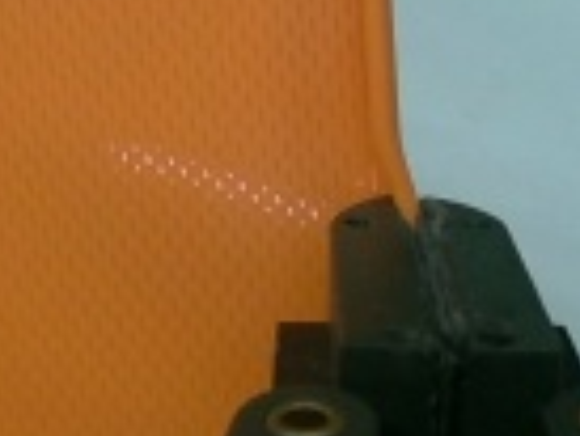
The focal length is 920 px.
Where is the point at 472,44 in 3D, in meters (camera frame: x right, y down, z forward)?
(0.063, -0.059, 0.313)

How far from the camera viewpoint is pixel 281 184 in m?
0.102

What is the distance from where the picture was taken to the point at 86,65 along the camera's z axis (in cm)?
10.2

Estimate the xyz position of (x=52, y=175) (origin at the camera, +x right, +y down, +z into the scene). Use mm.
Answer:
(-26, -5, 103)

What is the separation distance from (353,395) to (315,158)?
0.037 metres

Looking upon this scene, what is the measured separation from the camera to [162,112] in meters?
0.102

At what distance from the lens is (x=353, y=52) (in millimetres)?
100

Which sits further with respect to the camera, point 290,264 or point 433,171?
point 433,171

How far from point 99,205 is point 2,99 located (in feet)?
0.052

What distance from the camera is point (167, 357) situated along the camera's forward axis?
4.15 inches

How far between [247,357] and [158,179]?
0.074ft

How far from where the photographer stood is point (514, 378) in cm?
7.2

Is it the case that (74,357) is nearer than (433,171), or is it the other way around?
(74,357)

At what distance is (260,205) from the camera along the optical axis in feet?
0.336

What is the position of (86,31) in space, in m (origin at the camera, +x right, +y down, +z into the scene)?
(-0.022, -0.020, 0.101)

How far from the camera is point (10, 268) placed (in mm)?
104

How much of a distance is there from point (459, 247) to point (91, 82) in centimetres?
4.4

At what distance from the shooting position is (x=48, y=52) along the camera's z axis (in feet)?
0.333

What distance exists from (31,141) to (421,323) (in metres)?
0.051

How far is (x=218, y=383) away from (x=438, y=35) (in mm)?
236
